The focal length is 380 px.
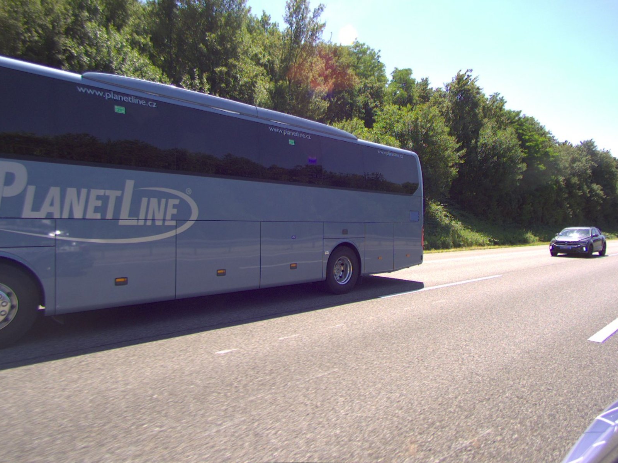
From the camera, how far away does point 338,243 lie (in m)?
8.22

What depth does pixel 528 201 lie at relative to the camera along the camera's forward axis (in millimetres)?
44328

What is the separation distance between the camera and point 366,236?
8910mm

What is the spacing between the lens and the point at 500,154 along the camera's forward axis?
116ft

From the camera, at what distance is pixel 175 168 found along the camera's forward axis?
582 centimetres

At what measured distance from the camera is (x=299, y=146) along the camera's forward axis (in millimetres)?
7604

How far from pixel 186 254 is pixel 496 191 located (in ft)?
124

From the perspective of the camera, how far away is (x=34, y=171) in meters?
4.65

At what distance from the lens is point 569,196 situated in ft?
187

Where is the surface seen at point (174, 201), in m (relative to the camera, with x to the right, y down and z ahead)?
(-2.07, -0.45, 5.85)

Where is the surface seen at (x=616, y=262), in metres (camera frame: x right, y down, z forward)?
(12.71, 1.21, 16.13)

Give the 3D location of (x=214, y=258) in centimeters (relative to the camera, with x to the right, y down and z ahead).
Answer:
(-156, 43, 631)

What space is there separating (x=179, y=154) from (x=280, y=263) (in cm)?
262

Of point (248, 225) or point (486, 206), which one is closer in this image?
point (248, 225)

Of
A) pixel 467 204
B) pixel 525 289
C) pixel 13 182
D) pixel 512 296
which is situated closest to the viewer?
pixel 13 182

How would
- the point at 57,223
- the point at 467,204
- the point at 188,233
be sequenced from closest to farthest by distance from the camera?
the point at 57,223, the point at 188,233, the point at 467,204

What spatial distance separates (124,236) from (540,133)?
52375mm

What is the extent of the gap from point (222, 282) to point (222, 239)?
69 cm

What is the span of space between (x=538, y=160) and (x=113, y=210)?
4884cm

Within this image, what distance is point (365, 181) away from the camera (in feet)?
30.5

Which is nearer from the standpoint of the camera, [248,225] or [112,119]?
[112,119]

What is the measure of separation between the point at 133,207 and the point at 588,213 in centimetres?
7829

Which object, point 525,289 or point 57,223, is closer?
point 57,223
